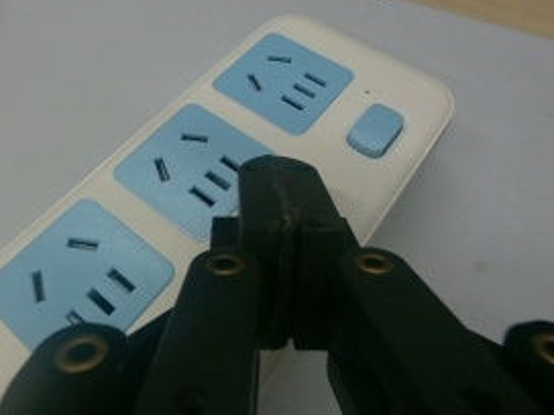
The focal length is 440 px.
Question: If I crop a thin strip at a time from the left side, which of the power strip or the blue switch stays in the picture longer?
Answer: the blue switch

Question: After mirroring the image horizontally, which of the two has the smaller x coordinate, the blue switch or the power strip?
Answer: the blue switch

